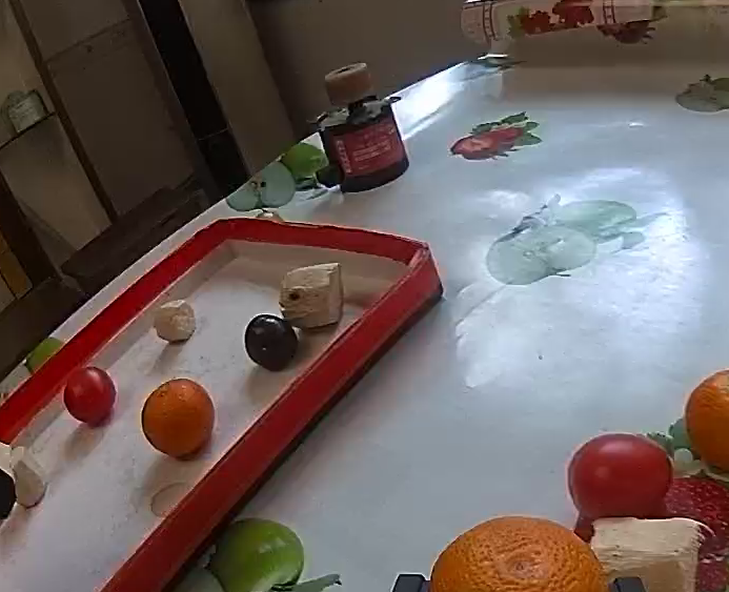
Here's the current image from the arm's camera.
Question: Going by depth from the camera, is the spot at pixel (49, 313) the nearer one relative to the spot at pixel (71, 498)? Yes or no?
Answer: No

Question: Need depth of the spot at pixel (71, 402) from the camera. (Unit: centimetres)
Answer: ~34.6 cm

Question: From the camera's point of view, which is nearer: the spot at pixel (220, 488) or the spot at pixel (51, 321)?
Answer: The spot at pixel (220, 488)

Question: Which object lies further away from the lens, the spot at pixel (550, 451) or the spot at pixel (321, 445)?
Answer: The spot at pixel (321, 445)

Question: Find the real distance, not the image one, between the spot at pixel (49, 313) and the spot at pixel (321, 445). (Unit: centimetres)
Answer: ~178.5 cm

